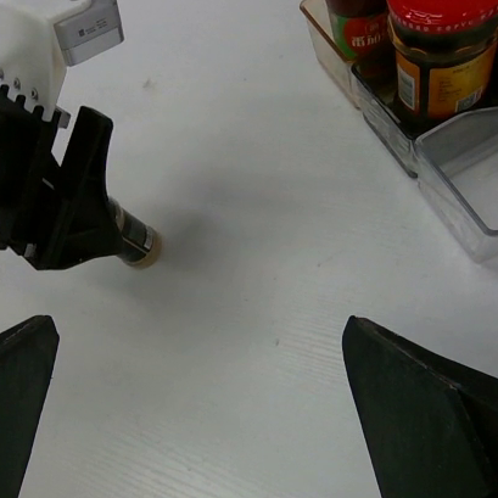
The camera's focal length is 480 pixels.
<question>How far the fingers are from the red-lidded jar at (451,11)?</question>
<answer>22.2 cm</answer>
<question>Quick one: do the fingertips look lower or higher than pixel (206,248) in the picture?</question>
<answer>lower</answer>
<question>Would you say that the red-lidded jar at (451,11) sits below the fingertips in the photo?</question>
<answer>no</answer>
